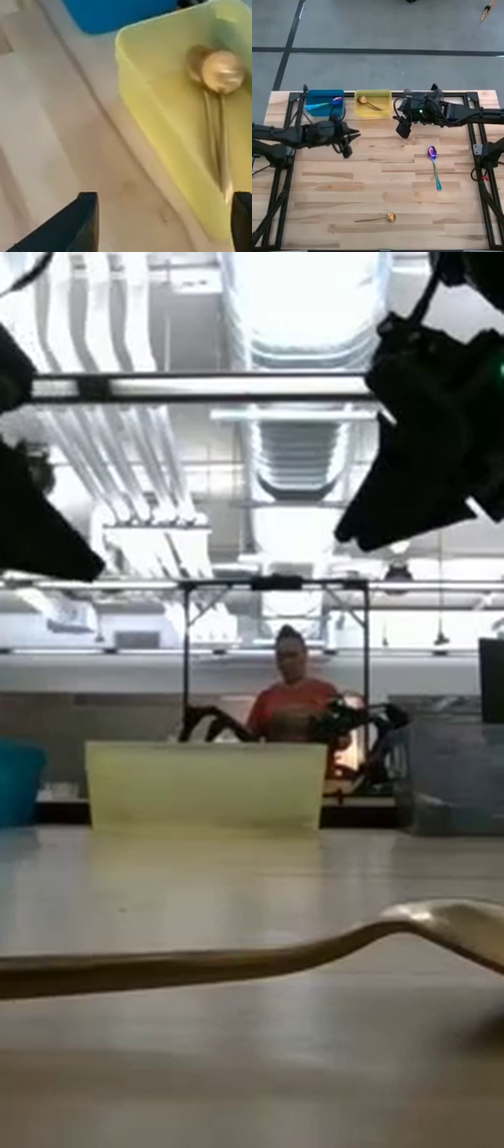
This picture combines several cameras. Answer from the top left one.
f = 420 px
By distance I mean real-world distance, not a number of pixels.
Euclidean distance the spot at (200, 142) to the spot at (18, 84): 17cm
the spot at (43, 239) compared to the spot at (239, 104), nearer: The spot at (43, 239)
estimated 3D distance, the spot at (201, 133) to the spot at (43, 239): 29cm
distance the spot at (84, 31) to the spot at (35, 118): 12cm
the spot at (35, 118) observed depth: 36cm
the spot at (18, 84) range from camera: 38cm
